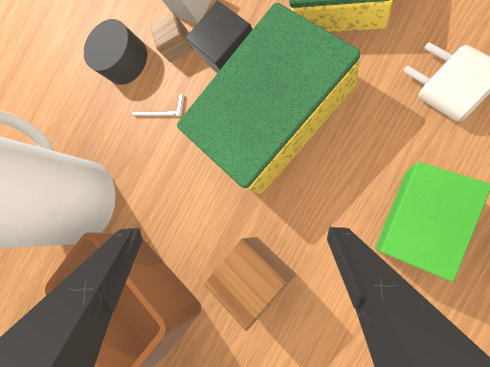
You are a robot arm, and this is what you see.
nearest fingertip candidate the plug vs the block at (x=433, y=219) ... the block
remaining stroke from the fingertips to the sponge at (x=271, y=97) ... 9.6 centimeters
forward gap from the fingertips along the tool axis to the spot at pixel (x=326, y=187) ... 8.2 centimeters
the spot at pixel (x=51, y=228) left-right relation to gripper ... left
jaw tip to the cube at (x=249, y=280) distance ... 7.0 centimeters
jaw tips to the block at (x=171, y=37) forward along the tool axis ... 17.6 centimeters
